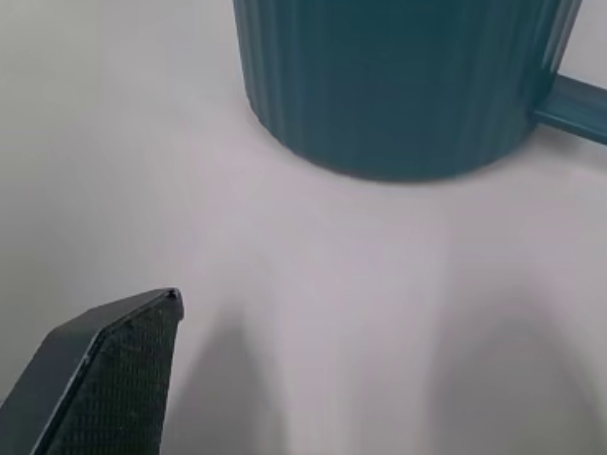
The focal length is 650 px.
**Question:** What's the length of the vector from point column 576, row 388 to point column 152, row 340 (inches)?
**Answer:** 2.9

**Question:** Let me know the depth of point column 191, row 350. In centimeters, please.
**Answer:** 11.7

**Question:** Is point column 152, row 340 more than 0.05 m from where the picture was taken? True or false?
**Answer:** True.

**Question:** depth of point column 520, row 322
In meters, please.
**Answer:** 0.120

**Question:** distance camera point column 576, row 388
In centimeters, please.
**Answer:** 11.0

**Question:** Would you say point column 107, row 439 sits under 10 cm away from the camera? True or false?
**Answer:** True.

